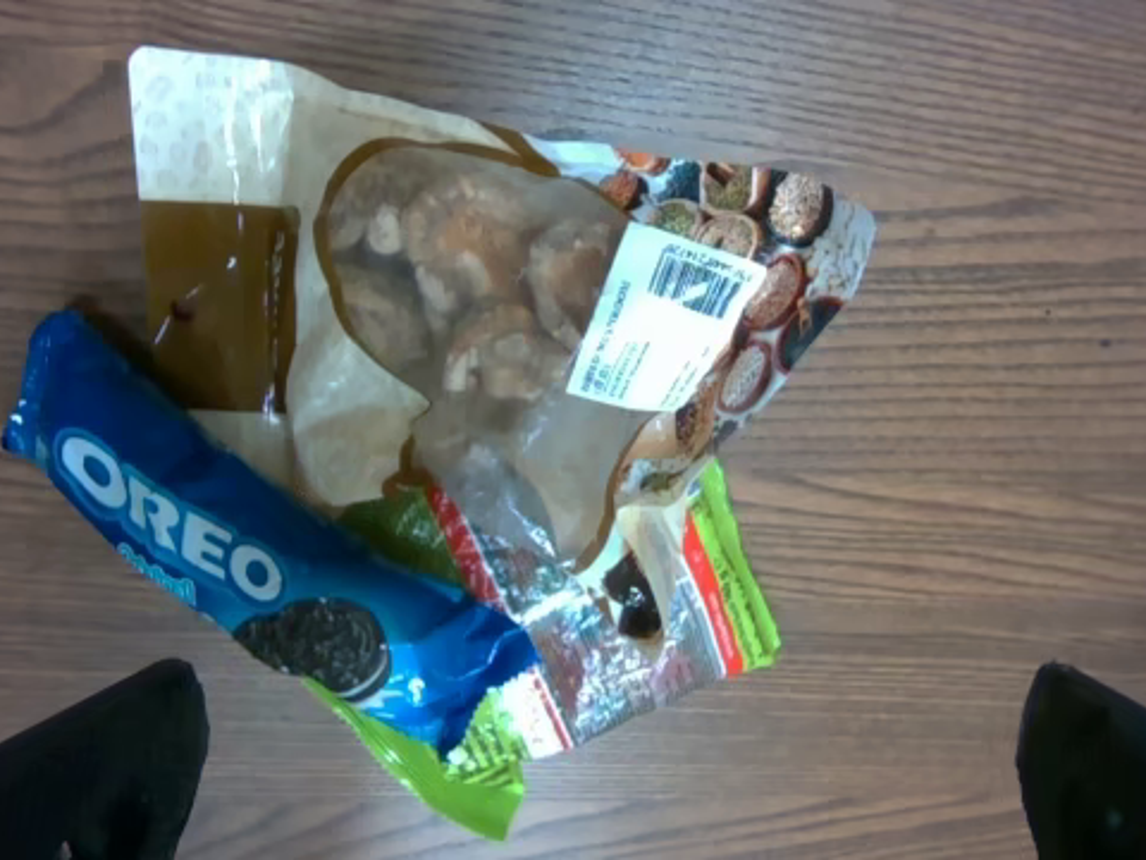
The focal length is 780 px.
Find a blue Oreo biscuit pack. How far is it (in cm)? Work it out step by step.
Pixel: (347, 619)
Edge pixels: (22, 382), (476, 704)
Span in the image = sqrt((476 - 22)^2 + (704 - 382)^2) = 557 px
Physical span: about 17.9 cm
Distance = focal length * physical span / span in the image = 780 * 17.9 / 557 = 25.1 cm
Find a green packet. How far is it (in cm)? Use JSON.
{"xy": [607, 677], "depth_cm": 28.8}
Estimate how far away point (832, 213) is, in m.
0.193
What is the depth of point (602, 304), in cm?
20.0
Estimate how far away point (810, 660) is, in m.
0.347
